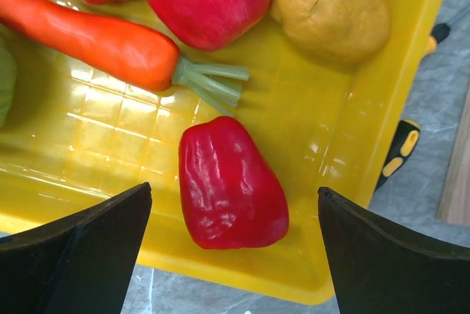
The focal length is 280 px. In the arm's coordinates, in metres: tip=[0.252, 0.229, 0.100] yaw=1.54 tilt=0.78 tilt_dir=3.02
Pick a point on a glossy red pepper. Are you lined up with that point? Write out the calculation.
Glossy red pepper: at (233, 199)
Spot straight below the gripper: (230, 181)
Offset right in the image ≈ 0.001 m
Offset up in the image ≈ -0.011 m
Image right, in the arm's axes = (cos(yaw), sin(yaw)) = (cos(1.54), sin(1.54)) = (0.031, 1.000)
Image up, in the arm's axes = (-sin(yaw), cos(yaw)) = (-1.000, 0.031)
Move = offset right × image right + offset up × image up = 0.001 × (0.031, 1.000) + (-0.011) × (-1.000, 0.031) = (0.011, 0.001) m
Target = tip + move = (0.252, 0.229) + (0.011, 0.001) = (0.263, 0.230) m
Length of the move = √(0.011² + 0.001²) = 0.011 m
Lined up (within 0.02 m)? 0.011 < 0.02, so yes
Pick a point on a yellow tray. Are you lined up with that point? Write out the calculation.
Yellow tray: at (85, 142)
Spot straight below the gripper: (230, 181)
Offset right in the image ≈ -0.111 m
Offset up in the image ≈ 0.023 m
Image right, in the arm's axes = (cos(yaw), sin(yaw)) = (cos(1.54), sin(1.54)) = (0.031, 1.000)
Image up, in the arm's axes = (-sin(yaw), cos(yaw)) = (-1.000, 0.031)
Move = offset right × image right + offset up × image up = -0.111 × (0.031, 1.000) + 0.023 × (-1.000, 0.031) = (-0.026, -0.110) m
Target = tip + move = (0.252, 0.229) + (-0.026, -0.110) = (0.226, 0.119) m
Length of the move = √((-0.026)² + (-0.110)²) = 0.113 m
Lined up (within 0.02 m)? 0.113 ≥ 0.02, so no
